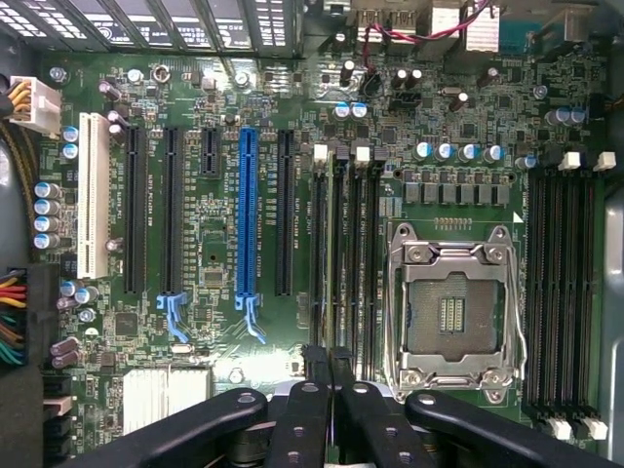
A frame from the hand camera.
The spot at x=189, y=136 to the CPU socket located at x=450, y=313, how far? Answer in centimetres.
17.8cm

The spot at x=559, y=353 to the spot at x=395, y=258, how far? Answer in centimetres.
11.3cm

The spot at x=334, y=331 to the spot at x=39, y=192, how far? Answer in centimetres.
17.6cm

